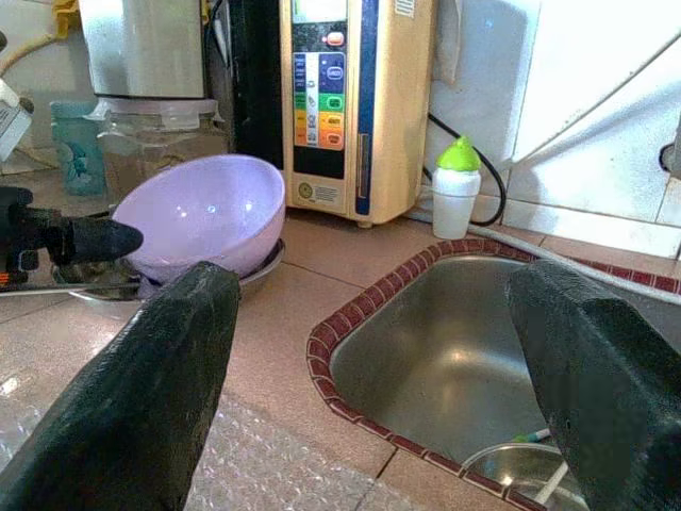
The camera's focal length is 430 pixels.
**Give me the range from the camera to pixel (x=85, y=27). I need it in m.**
0.433 metres

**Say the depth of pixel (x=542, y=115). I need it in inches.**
20.2 inches

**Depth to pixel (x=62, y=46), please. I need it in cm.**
77.9 centimetres

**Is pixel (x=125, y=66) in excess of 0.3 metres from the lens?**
yes

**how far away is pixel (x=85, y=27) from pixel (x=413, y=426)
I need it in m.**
0.526 metres

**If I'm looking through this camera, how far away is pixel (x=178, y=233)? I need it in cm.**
40.0 centimetres

